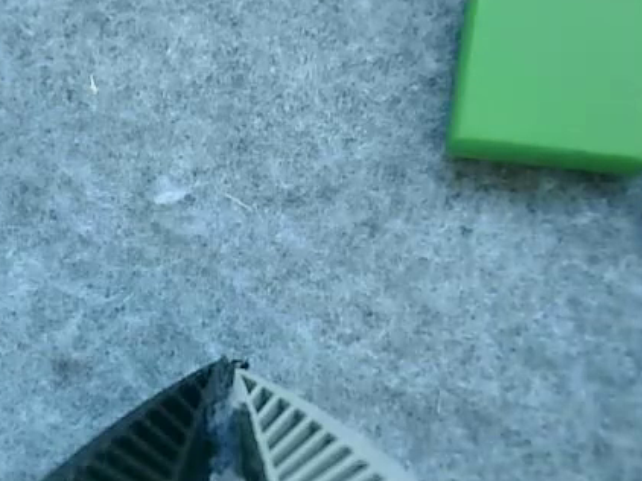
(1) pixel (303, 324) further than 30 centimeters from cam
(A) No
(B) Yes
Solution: (A)
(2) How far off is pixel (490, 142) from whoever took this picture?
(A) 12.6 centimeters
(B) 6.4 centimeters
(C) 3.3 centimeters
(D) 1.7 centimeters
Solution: (A)
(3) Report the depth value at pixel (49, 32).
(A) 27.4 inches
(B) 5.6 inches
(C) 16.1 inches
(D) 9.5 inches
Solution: (B)
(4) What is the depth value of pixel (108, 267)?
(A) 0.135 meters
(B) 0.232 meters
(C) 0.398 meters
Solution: (A)
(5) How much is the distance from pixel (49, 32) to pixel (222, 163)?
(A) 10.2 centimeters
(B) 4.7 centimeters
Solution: (B)
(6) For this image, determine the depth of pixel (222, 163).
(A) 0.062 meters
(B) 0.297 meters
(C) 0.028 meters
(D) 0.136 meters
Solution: (D)
